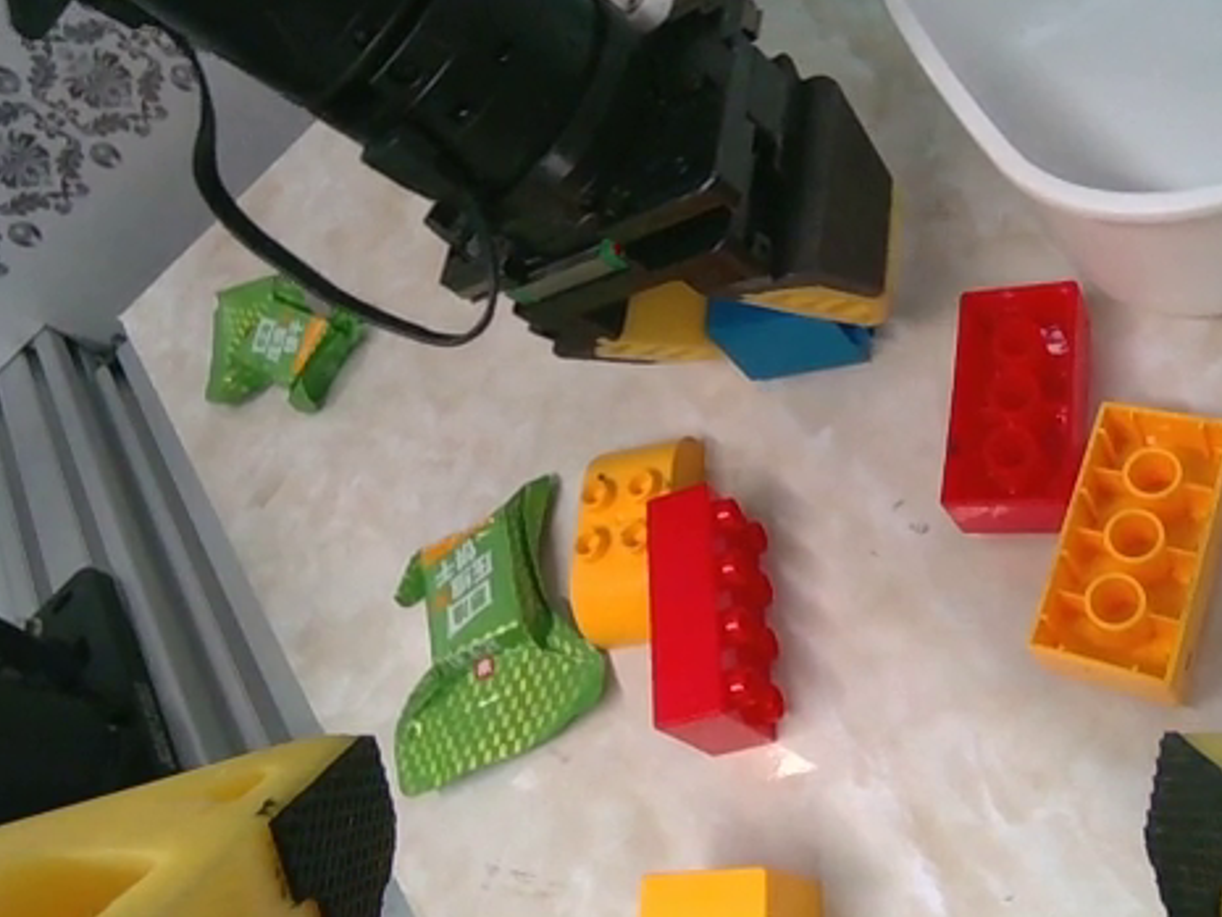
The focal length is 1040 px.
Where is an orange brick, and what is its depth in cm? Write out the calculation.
Location: (1136, 547)
Edge pixels: (1105, 679), (1166, 410)
Span in pixels = sqrt((1166 - 1105)^2 + (679 - 410)^2) = 276 px
Physical span: about 6.5 cm
Depth = focal length * physical span / span in pixels = 1040 * 6.5 / 276 = 24.5 cm
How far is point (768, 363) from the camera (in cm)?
31.8
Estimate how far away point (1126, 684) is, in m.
0.222
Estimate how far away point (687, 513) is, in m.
0.278
